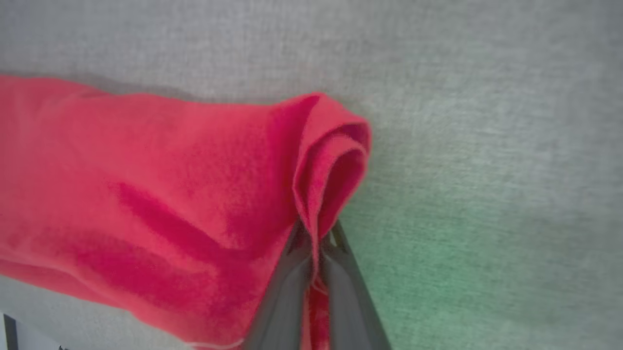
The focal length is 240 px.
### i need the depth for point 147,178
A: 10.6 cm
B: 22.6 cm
A: 10.6 cm

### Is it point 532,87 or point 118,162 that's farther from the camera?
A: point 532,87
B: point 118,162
B: point 118,162

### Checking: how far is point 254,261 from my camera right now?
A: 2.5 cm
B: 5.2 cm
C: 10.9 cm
C: 10.9 cm

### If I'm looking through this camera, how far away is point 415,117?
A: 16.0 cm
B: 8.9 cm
B: 8.9 cm

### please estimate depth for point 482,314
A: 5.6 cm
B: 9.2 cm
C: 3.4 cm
B: 9.2 cm

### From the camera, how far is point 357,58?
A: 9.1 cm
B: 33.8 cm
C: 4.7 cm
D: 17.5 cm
A: 9.1 cm

